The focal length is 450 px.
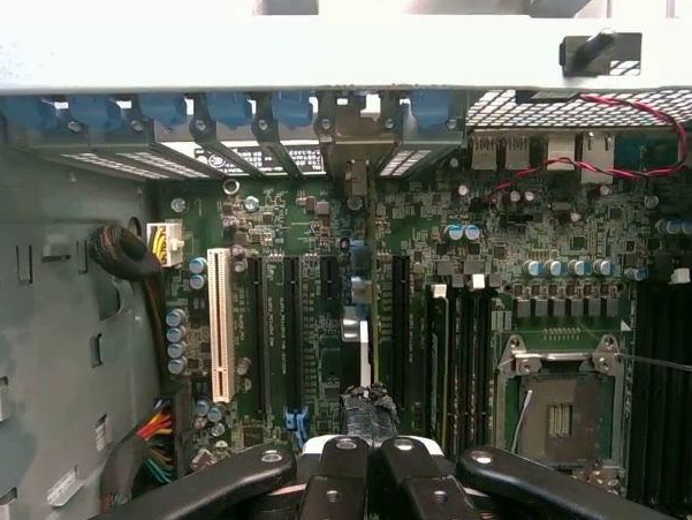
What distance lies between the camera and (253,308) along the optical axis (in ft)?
0.839

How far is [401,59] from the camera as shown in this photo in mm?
107

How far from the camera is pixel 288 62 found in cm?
10.7

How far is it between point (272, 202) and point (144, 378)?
0.396 ft

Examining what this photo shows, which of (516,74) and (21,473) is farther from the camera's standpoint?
(21,473)

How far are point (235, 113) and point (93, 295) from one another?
0.118m

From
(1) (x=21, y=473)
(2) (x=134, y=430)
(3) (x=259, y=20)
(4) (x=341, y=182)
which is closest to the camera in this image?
(3) (x=259, y=20)

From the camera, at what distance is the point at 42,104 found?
0.136m

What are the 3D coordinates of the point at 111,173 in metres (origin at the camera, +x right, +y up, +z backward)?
(-0.109, 0.040, -0.209)

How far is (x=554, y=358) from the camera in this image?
0.261m

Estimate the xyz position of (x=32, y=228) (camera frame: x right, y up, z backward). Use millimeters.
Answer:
(-113, 11, -161)

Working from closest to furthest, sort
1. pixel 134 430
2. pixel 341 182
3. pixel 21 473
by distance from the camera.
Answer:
1. pixel 21 473
2. pixel 134 430
3. pixel 341 182

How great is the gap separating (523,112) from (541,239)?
3.65 inches

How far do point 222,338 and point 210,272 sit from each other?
0.037m

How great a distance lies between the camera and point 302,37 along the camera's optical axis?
106 mm

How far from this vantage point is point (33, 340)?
0.161 metres

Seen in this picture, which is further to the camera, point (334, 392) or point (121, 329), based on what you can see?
point (334, 392)

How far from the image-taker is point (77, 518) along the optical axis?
18.3 cm

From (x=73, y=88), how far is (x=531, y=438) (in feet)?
0.915

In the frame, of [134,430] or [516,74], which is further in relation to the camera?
[134,430]

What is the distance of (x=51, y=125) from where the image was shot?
14.3 cm

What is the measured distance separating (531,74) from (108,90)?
0.331 feet

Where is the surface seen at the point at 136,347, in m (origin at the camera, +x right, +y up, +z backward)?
(-0.112, -0.047, -0.240)
